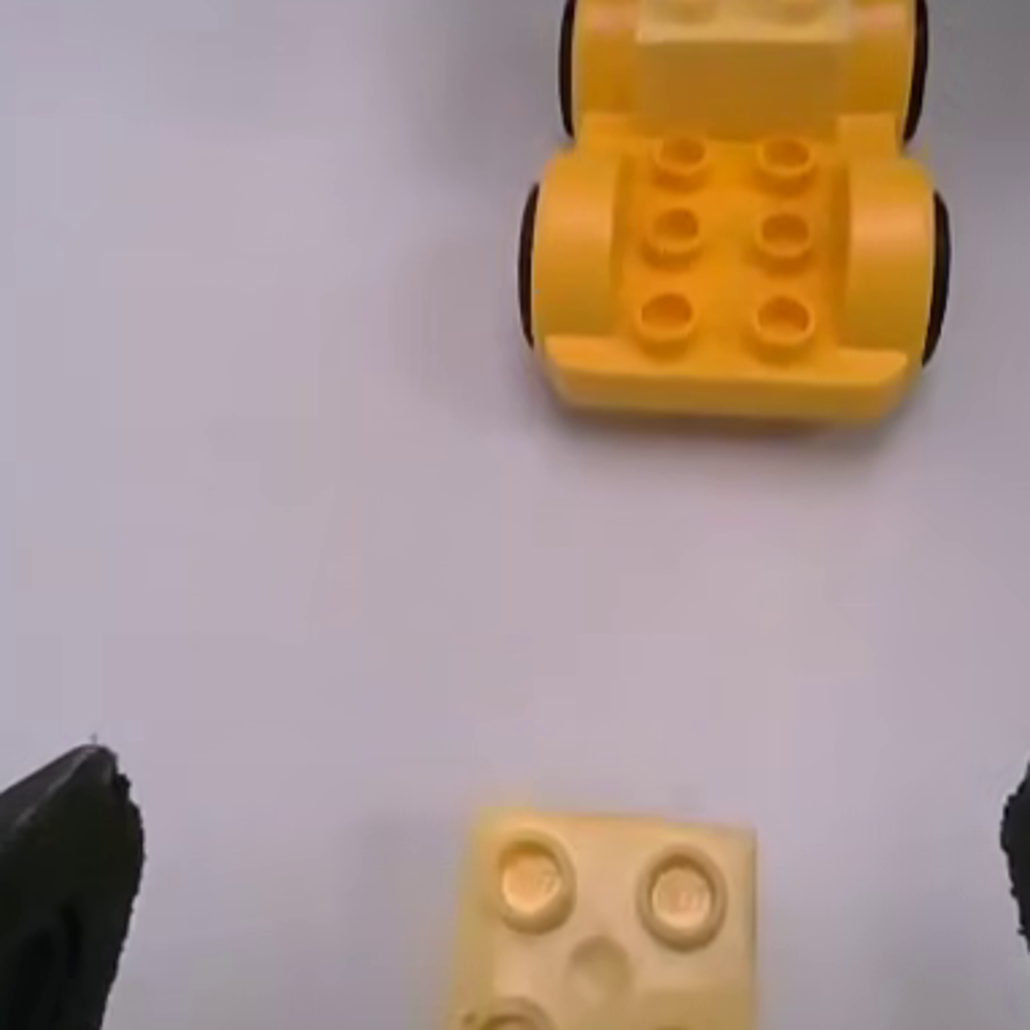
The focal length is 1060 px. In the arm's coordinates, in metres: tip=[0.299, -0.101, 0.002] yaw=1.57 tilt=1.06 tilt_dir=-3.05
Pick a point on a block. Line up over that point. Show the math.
Block: pixel (608, 928)
Where the gripper would land: (598, 865)
Offset right in the image ≈ 0.001 m
Offset up in the image ≈ -0.007 m
Image right, in the arm's axes = (cos(yaw), sin(yaw)) = (cos(1.57), sin(1.57)) = (0.001, 1.000)
Image up, in the arm's axes = (-sin(yaw), cos(yaw)) = (-1.000, 0.001)
Move = offset right × image right + offset up × image up = 0.001 × (0.001, 1.000) + (-0.007) × (-1.000, 0.001) = (0.007, 0.001) m
New position = tip + move = (0.299, -0.101) + (0.007, 0.001) = (0.306, -0.100) m
Length of the move = √(0.007² + 0.001²) = 0.007 m
Lined up already (within 0.02 m)? 0.007 < 0.02, so yes
